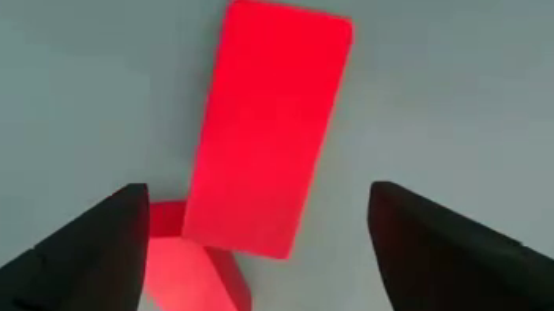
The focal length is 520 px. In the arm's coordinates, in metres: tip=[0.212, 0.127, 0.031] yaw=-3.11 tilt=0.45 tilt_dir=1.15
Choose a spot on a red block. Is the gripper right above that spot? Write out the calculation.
Red block: pixel (267, 127)
Spot straight below the gripper: (285, 150)
Gap right in the picture ≈ -0.005 m
Gap up in the picture ≈ 0.005 m
Picture right, in the arm's axes = (cos(yaw), sin(yaw)) = (cos(-3.11), sin(-3.11)) = (-1.000, -0.032)
Picture up, in the arm's axes = (-sin(yaw), cos(yaw)) = (0.032, -1.000)
Move = gap right × picture right + gap up × picture up = -0.005 × (-1.000, -0.032) + 0.005 × (0.032, -1.000) = (0.005, -0.005) m
New position = tip + move = (0.212, 0.127) + (0.005, -0.005) = (0.217, 0.122) m
Length of the move = √(0.005² + (-0.005)²) = 0.007 m
Lined up (within 0.02 m)? 0.007 < 0.02, so yes
